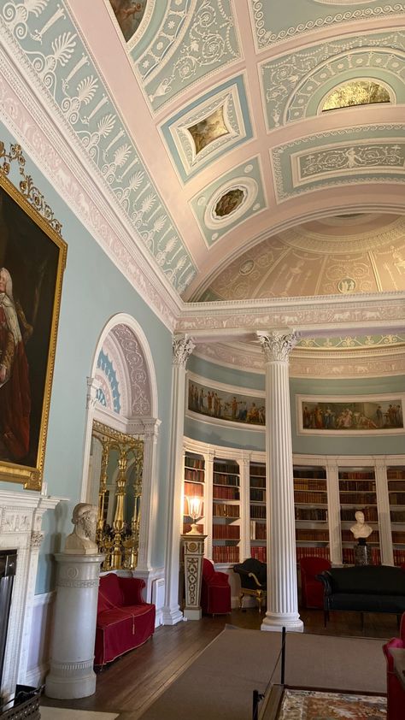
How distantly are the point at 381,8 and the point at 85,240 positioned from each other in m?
4.95

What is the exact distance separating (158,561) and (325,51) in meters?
8.48

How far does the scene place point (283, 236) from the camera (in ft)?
42.7

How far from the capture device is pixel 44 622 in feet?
19.0

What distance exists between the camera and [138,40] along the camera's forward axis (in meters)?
6.57

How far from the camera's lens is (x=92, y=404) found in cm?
712

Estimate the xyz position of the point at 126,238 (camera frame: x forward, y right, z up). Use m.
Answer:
(8.50, -1.17, 1.86)

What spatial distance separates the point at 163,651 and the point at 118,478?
106 inches

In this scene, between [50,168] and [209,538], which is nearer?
[50,168]

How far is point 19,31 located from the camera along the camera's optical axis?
5.31 m

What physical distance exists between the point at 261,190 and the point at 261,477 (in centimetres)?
693

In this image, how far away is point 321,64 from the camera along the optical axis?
27.0 ft

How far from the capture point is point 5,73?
5.38 meters

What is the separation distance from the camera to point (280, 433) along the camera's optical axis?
1013 centimetres

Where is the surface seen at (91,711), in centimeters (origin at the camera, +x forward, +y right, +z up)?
(507, -101, -319)

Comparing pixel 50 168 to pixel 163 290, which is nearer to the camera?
pixel 50 168

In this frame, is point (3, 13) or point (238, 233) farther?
point (238, 233)

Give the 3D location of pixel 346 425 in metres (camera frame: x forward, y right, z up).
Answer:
(14.79, 3.82, -1.73)

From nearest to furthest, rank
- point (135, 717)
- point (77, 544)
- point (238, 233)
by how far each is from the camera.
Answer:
point (135, 717) → point (77, 544) → point (238, 233)

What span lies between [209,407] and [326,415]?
11.2 ft

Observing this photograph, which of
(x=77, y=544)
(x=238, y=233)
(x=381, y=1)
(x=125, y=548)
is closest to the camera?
(x=77, y=544)

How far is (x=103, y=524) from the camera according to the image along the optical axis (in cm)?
859

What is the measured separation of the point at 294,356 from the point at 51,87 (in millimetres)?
10228
